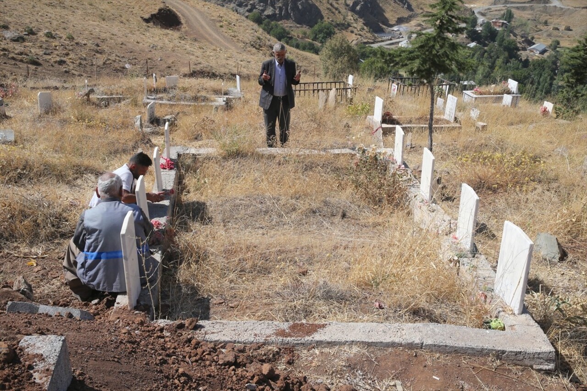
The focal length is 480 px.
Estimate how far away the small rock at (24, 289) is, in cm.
391.2
